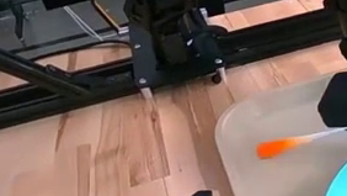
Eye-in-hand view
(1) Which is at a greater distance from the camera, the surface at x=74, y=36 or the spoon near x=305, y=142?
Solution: The surface at x=74, y=36.
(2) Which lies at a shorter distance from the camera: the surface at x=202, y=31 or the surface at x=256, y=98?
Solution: The surface at x=256, y=98.
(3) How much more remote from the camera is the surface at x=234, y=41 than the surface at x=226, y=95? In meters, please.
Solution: 0.080 meters.
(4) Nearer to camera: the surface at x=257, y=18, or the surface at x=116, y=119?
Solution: The surface at x=116, y=119.
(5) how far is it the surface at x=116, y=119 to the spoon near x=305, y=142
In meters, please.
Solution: 0.246 meters.
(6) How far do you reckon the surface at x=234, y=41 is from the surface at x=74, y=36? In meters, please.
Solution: 2.311 meters.
